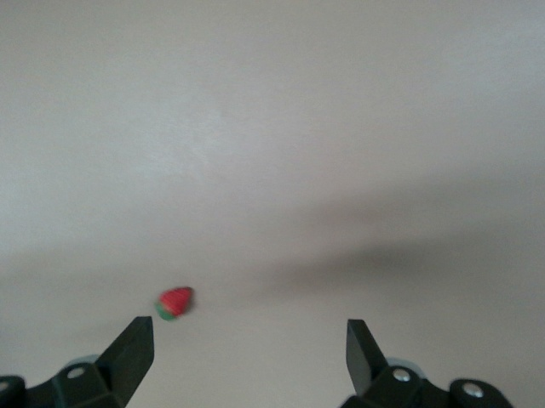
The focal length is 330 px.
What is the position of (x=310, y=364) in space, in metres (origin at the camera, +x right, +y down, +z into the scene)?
(0.041, 0.181, 0.374)

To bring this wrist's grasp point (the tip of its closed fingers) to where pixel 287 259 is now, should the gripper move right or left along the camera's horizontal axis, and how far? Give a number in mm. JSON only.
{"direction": "right", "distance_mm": 25}

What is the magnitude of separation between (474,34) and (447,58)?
32 millimetres

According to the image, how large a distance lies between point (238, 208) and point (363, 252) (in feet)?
0.467

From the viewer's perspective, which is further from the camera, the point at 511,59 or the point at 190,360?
the point at 190,360

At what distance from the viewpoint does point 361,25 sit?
0.322 m

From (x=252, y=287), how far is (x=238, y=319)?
4.2 cm

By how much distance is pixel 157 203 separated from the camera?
36.3 cm

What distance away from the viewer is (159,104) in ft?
1.139

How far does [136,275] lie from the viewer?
376 millimetres

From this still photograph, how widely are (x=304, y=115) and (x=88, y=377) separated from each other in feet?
0.954

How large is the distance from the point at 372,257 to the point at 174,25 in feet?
1.046

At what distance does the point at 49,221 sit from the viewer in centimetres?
37.5

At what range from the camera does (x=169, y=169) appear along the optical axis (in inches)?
14.02

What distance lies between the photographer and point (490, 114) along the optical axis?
32.5 cm

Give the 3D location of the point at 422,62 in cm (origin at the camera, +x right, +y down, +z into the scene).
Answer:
(14.6, -14.1, 32.3)

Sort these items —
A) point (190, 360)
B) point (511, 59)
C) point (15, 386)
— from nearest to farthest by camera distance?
point (15, 386) < point (511, 59) < point (190, 360)

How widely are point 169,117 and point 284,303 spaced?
0.238m

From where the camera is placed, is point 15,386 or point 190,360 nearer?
point 15,386

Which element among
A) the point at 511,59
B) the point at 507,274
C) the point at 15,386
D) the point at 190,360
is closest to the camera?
the point at 15,386

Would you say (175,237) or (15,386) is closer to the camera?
(15,386)

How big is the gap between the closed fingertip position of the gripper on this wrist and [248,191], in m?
0.204

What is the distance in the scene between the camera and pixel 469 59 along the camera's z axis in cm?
31.9

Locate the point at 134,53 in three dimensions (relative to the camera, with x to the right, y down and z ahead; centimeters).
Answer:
(-14.6, -16.0, 34.2)

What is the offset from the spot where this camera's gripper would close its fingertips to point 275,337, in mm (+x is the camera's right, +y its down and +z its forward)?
(12, 91, 209)

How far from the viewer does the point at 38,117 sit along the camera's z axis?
0.359m

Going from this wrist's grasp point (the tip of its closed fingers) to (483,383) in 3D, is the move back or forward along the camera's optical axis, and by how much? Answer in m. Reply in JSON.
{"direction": "back", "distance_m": 0.067}
